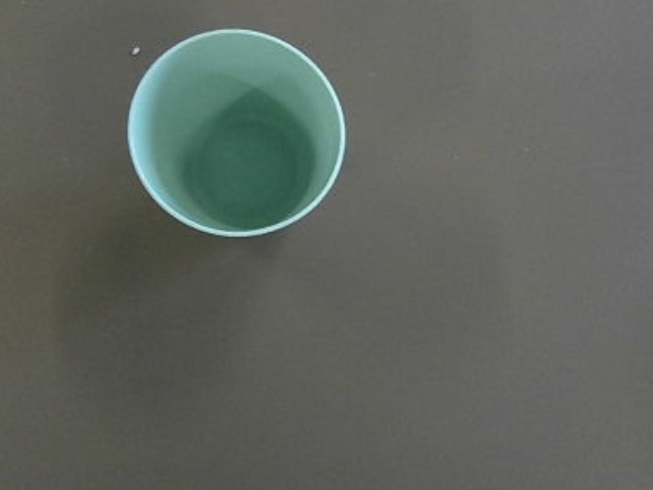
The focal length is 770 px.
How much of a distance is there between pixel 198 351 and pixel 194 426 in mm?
32

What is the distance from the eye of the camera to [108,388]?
1.139 feet

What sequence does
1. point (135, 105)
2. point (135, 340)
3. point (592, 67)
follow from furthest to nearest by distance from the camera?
point (592, 67) → point (135, 340) → point (135, 105)

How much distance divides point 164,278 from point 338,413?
99 mm

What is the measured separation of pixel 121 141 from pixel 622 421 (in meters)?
0.265

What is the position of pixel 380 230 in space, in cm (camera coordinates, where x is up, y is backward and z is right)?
(0.7, -36.0, 2.5)

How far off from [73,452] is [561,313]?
0.744 ft

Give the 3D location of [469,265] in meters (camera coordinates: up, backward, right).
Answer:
(-0.010, -0.361, 0.067)

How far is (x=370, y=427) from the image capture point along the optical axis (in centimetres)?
35.2

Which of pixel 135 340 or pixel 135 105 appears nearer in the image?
pixel 135 105

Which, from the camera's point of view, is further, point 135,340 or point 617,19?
point 617,19

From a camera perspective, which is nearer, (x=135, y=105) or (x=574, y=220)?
(x=135, y=105)

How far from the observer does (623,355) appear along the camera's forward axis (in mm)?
361

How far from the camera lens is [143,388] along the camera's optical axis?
1.142 feet

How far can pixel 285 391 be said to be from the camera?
35.1 cm

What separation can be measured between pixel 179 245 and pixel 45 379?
81mm

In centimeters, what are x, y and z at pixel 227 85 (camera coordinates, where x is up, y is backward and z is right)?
(6.8, -32.5, -4.2)

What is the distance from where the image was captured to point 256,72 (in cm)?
31.2

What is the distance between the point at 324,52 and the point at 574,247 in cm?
15.2

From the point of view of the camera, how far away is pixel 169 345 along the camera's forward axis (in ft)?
1.149

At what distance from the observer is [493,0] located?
0.371 m

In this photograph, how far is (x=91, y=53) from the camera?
358mm

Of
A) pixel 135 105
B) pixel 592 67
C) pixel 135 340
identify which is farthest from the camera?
pixel 592 67
